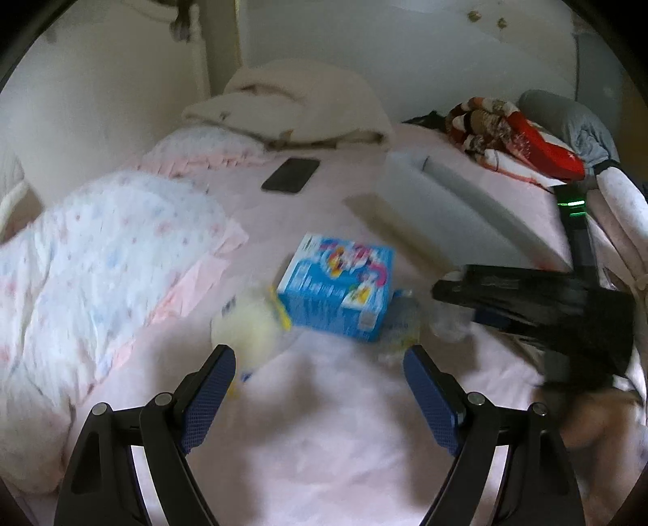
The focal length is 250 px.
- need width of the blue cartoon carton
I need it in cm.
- Roughly 9.7 cm
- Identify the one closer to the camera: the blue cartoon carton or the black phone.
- The blue cartoon carton
